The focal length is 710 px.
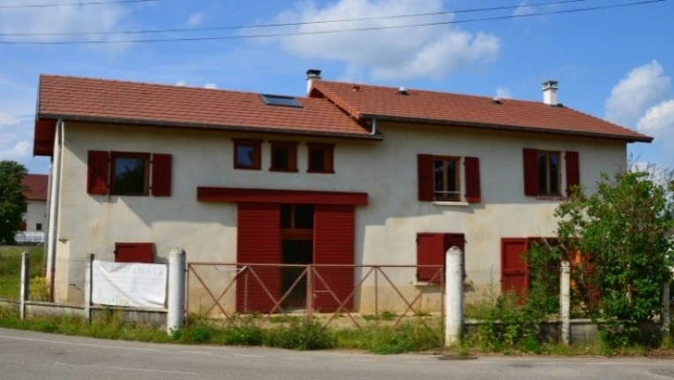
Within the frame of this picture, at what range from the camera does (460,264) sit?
13109mm

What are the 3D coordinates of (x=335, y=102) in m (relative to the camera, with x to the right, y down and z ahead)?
(-0.04, -2.61, 21.25)

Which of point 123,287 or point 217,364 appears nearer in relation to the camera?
point 217,364

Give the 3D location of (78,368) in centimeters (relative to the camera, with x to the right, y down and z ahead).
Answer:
(-362, 250, 993)

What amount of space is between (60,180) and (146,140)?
2.22 m

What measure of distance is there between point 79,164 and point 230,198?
368cm

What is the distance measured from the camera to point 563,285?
1374cm

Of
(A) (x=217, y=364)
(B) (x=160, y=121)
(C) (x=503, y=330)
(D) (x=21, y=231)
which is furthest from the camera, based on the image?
(D) (x=21, y=231)

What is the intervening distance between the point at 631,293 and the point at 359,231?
7493 millimetres

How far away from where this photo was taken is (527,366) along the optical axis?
11492mm

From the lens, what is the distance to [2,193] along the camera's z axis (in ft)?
196

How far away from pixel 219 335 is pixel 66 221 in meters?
5.60

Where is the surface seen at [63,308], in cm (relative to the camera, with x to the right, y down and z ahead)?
(-585, 254, 1513)

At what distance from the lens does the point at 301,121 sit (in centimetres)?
1903

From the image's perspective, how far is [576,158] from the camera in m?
21.6

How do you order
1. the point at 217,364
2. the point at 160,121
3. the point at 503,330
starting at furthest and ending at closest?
1. the point at 160,121
2. the point at 503,330
3. the point at 217,364

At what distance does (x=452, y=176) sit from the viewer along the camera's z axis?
2041cm

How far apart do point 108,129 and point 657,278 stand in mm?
12602

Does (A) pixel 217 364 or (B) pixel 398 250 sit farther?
(B) pixel 398 250

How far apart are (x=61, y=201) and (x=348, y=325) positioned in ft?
24.4

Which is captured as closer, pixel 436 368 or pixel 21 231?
pixel 436 368

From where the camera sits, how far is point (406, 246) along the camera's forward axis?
19516 millimetres

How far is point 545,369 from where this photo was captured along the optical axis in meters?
11.1
